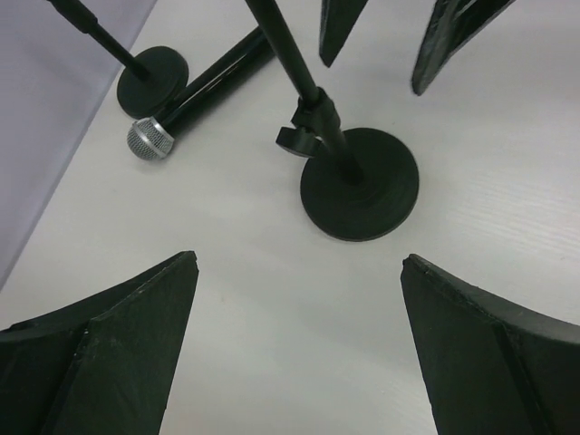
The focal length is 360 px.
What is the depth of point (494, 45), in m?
0.345
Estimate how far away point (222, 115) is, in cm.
43.2
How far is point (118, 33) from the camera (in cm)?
53.9
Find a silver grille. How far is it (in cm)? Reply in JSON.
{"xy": [150, 140], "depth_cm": 40.4}
